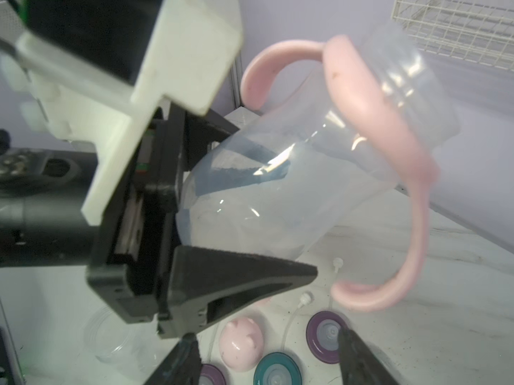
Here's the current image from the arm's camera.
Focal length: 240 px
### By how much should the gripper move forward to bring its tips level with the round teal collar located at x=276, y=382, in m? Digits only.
0.129

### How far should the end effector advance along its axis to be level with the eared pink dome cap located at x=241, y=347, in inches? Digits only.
6.1

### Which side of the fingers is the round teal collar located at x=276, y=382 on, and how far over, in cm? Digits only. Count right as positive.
1.3

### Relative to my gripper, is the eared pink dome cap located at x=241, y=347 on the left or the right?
left

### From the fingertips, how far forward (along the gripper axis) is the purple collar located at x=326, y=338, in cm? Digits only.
18.0

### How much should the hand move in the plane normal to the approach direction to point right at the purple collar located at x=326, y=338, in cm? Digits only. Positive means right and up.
8.9, -23.9

